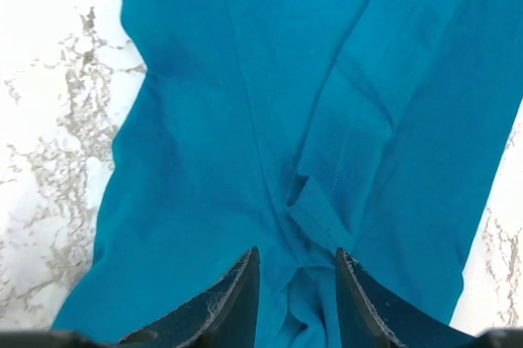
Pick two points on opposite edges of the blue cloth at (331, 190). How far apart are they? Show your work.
Actual size ≈ 19.8 cm
Edges: (113, 149), (478, 218)
Size in the image = √((478 - 113)² + (218 - 149)²) = 371 px
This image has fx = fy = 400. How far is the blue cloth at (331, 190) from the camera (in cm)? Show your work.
Distance = focal length · actual size / size in the image = 400 · 19.8 / 371 = 21.3 cm
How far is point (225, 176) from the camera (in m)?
0.20
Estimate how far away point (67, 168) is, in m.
0.20
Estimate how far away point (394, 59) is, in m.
0.20
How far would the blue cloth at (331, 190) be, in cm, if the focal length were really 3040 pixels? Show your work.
Distance = focal length · actual size / size in the image = 3040 · 19.8 / 371 = 162.2 cm
